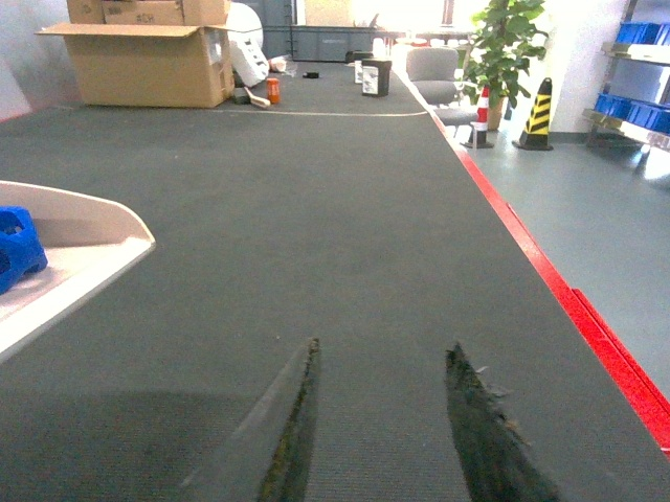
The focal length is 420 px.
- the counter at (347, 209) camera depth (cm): 72
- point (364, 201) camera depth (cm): 75
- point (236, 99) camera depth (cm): 150
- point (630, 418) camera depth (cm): 34
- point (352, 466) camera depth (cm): 30
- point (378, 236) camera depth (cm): 63
